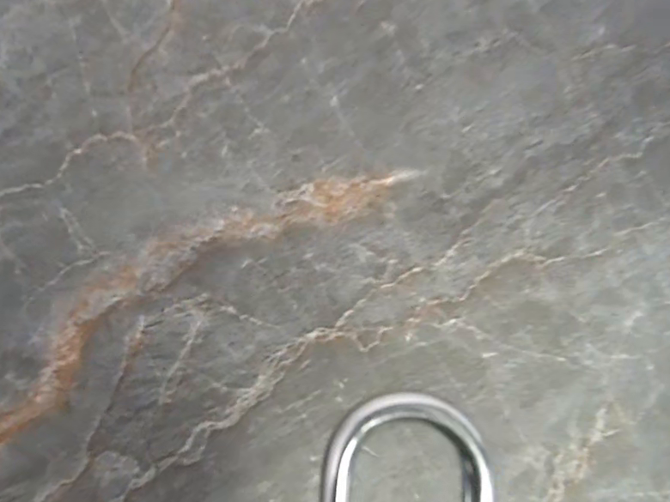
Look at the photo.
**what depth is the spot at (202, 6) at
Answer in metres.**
Looks like 0.148 m.

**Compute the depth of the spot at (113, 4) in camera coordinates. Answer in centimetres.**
The camera is 14.1 cm from the spot at (113, 4).

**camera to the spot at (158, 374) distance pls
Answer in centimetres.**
Approximately 13.0 cm.

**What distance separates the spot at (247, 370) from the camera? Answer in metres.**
0.137 m from the camera.

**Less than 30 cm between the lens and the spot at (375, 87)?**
Yes.

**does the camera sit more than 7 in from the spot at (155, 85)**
No.

